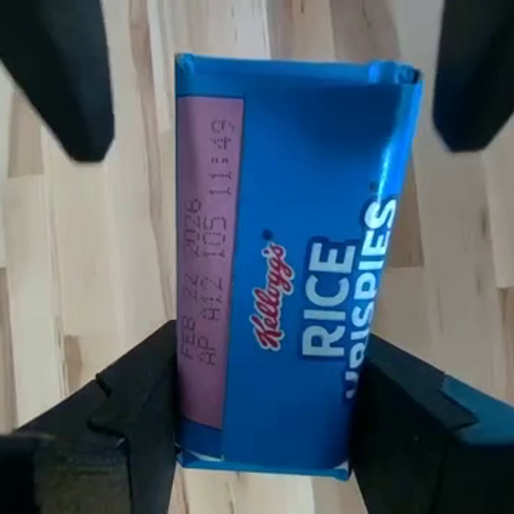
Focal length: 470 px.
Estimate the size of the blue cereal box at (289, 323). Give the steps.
True span: about 7.0 cm
Endpoints: (284, 471), (299, 63)
Span in the image = sqrt((299 - 284)^2 + (471 - 63)^2) = 408 px
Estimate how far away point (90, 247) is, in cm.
35.4
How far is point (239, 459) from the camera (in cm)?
8.3
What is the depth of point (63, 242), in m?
0.358
